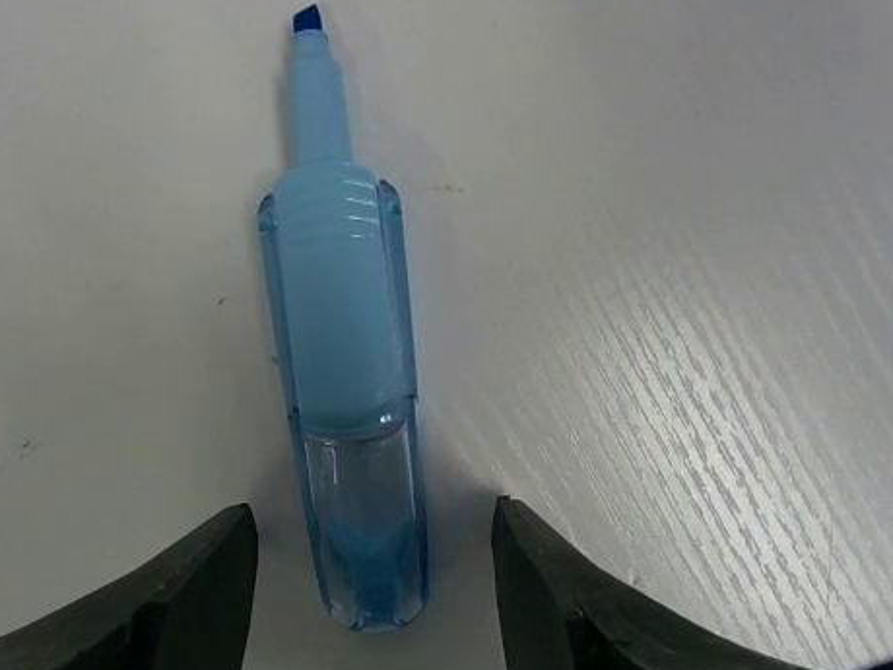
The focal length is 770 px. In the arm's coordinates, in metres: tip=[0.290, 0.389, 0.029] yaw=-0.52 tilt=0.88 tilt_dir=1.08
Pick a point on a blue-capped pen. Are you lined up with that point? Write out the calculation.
Blue-capped pen: at (329, 222)
Where the gripper would land if it went straight down: (372, 520)
Gap right in the image ≈ -0.005 m
Gap up in the image ≈ 0.053 m
Image right, in the arm's axes = (cos(yaw), sin(yaw)) = (cos(-0.52), sin(-0.52)) = (0.868, -0.497)
Image up, in the arm's axes = (-sin(yaw), cos(yaw)) = (0.497, 0.868)
Move = gap right × image right + gap up × image up = -0.005 × (0.868, -0.497) + 0.053 × (0.497, 0.868) = (0.022, 0.048) m
Target = tip + move = (0.290, 0.389) + (0.022, 0.048) = (0.312, 0.437) m
Distance to move = √(0.022² + 0.048²) = 0.053 m
Lined up (within 0.02 m)? 0.053 ≥ 0.02, so no
